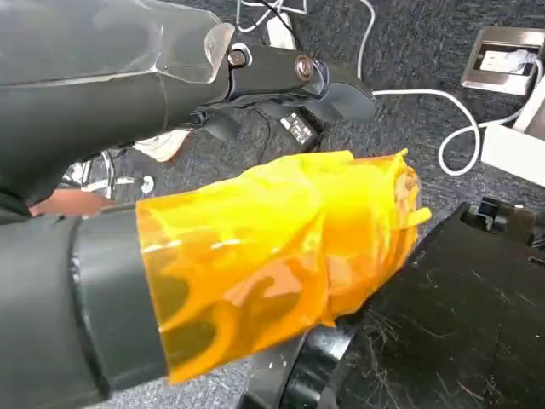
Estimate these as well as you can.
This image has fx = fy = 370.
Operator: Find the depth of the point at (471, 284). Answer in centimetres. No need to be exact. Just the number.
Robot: 17
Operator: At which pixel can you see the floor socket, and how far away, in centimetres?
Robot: (505, 57), 63 cm
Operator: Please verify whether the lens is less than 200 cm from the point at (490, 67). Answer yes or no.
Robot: Yes.
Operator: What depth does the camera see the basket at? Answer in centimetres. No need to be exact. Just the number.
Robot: No basket visible.
